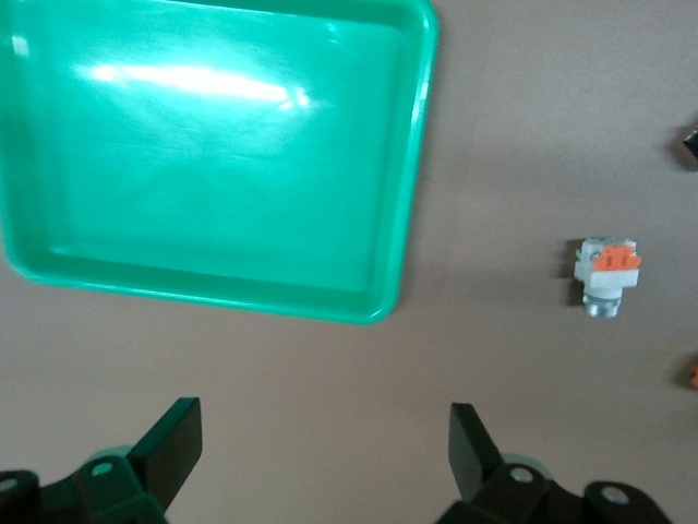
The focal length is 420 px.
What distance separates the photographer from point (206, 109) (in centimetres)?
33.3

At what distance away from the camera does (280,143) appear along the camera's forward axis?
1.110 feet

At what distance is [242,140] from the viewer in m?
0.339

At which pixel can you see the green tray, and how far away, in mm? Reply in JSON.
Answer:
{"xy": [206, 153], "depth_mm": 344}

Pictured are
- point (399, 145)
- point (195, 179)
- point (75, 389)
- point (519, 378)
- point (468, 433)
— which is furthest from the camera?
point (75, 389)

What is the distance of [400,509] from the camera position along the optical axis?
45.6 cm

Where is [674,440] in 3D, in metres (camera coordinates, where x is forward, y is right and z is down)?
(0.414, 0.318, 0.171)

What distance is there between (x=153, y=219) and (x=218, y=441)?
237 mm

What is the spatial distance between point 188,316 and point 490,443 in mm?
333

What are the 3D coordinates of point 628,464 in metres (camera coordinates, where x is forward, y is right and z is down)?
(0.425, 0.280, 0.200)

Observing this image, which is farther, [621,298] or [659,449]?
[659,449]

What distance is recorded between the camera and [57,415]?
17.22 inches

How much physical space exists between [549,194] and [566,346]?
5.64 inches

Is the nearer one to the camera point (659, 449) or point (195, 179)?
point (195, 179)

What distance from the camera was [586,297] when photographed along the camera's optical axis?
34.8 centimetres

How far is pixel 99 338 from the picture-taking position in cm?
40.6

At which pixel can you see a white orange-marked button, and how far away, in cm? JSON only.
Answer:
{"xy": [606, 273], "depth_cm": 32.8}

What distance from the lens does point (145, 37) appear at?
31.7cm

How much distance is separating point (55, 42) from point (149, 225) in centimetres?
15.2
